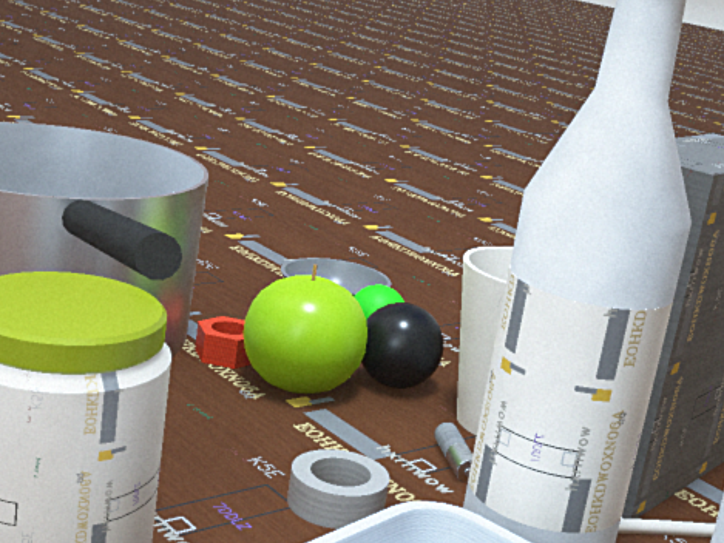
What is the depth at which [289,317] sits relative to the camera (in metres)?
0.717

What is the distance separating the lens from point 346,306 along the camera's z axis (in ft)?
2.400

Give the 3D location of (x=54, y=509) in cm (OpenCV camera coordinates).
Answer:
(-12.0, 9.3, 46.4)

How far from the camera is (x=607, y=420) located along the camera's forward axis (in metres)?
0.528

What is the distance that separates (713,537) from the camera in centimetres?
46.0

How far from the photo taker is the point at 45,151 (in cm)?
86.2

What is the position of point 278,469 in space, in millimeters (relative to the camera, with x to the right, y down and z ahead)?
(-46, 108, 649)

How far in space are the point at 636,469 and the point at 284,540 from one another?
7.78 inches

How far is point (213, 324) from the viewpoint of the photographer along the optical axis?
2.603ft

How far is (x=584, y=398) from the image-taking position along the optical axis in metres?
0.523

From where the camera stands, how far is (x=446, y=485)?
66.0cm
